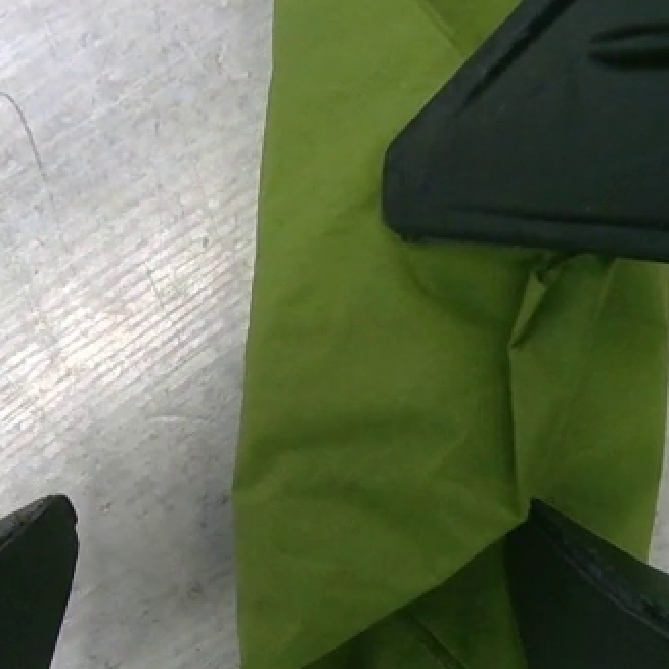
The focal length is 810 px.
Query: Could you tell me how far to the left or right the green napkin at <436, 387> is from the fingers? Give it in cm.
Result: 2.3 right
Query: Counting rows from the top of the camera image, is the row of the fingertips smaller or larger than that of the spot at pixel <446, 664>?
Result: smaller
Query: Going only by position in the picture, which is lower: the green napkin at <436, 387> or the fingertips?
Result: the fingertips
